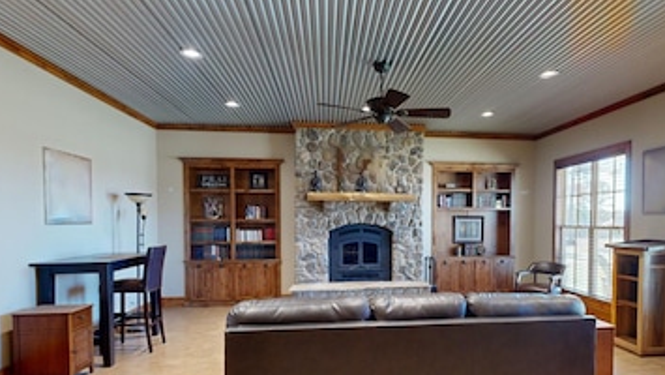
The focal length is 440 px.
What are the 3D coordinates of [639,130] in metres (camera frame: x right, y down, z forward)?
(3.73, -0.68, 5.02)

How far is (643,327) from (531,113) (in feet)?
10.6

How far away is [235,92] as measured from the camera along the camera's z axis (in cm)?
548

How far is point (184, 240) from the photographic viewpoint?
23.9ft

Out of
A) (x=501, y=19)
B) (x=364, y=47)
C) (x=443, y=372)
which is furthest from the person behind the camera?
(x=364, y=47)

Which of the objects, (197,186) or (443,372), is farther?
(197,186)

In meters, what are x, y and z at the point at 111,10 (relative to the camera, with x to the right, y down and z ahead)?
(-1.53, -1.22, 3.44)

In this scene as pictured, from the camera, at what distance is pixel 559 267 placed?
5.63 m

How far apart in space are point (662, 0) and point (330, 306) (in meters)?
3.01

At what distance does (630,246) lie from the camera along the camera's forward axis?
4330mm

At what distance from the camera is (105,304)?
167 inches

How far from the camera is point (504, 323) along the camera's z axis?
7.97 feet

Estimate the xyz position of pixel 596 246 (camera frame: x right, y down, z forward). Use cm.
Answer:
(375, 84, 577)

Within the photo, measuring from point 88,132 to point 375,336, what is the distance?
14.6 feet

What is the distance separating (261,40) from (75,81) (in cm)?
243

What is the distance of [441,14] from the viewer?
3.25 metres

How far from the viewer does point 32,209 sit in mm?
4281

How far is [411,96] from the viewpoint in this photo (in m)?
5.45

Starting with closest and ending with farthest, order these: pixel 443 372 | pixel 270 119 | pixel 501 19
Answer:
pixel 443 372 → pixel 501 19 → pixel 270 119

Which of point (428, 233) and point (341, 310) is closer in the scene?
point (341, 310)

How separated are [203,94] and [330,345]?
4063 mm

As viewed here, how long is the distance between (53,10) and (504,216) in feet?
22.1

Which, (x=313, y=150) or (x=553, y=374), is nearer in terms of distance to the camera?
(x=553, y=374)
